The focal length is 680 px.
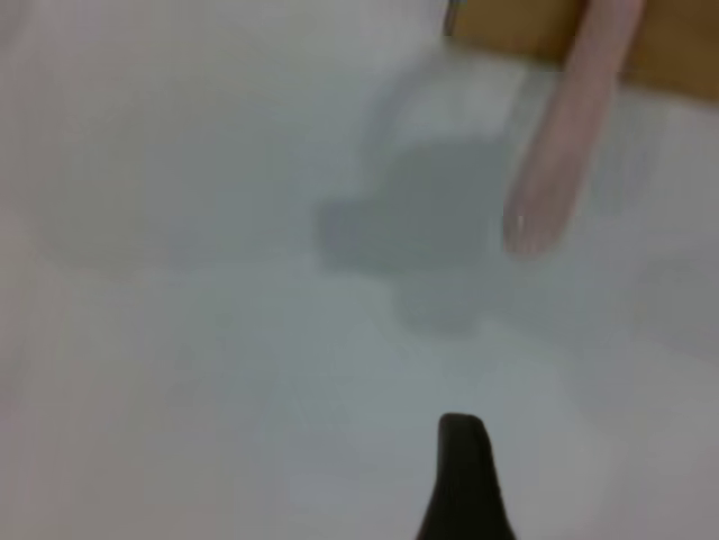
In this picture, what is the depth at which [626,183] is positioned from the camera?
0.190 meters

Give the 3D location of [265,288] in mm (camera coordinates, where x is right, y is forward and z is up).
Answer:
(-27, 208, -4)

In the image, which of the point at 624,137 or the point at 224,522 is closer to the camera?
the point at 624,137

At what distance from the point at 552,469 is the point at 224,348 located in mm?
115

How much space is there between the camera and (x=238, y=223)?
20.1 centimetres

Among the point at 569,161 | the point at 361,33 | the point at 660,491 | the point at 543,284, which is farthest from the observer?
the point at 660,491

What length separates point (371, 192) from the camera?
19.5 cm

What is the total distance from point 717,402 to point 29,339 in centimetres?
21.7

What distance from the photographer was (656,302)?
20.3 cm

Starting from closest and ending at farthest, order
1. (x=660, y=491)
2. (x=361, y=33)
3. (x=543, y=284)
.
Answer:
(x=361, y=33)
(x=543, y=284)
(x=660, y=491)

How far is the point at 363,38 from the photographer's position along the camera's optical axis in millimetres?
180

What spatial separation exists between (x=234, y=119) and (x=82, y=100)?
0.042 m

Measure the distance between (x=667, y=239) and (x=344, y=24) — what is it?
108 millimetres

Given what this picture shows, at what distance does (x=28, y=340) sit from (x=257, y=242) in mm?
83

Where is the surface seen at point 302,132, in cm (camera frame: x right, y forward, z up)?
(-1.4, 19.0, 4.0)

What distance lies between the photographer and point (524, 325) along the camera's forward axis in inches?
8.20

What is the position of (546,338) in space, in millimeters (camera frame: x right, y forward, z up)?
(59, 209, -19)

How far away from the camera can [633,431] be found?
0.220 meters

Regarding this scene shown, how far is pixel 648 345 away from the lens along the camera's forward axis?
20.8 centimetres

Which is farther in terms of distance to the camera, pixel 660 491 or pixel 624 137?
pixel 660 491

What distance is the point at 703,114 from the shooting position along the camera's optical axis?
0.598 feet

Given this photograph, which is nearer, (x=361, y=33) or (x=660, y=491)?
(x=361, y=33)

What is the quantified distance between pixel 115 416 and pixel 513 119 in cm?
15.8
